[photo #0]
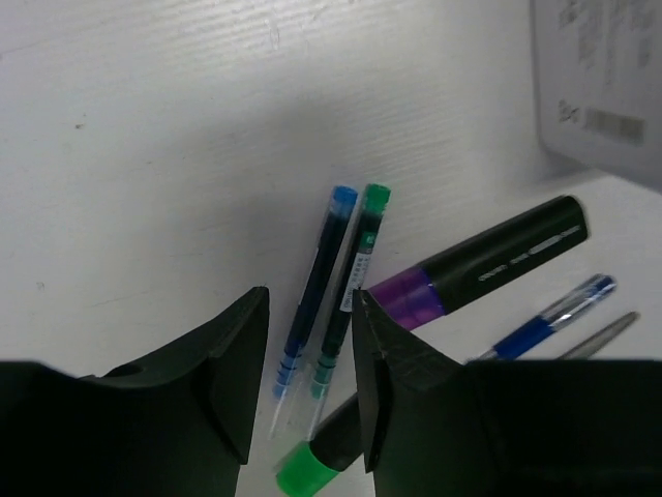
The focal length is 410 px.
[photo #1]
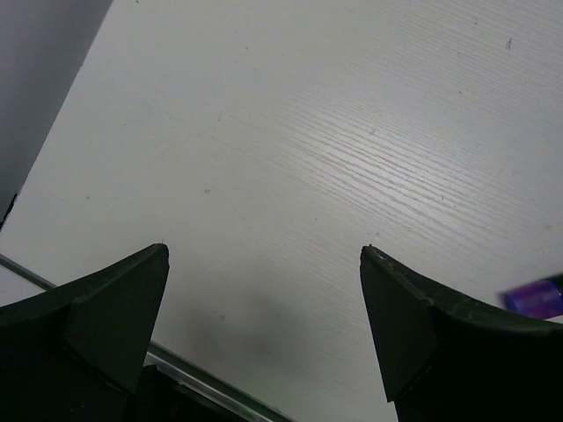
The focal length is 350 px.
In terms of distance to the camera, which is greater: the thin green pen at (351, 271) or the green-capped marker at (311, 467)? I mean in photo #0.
green-capped marker
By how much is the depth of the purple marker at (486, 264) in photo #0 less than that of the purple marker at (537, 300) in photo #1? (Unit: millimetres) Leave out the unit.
70
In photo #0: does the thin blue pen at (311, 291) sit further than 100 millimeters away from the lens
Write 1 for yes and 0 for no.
1
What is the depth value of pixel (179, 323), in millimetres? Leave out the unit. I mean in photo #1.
286
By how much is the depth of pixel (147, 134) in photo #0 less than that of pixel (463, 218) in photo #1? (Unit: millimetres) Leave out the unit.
109
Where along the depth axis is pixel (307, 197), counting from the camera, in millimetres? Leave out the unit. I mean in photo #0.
173
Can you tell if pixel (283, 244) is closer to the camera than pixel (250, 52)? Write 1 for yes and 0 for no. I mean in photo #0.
0
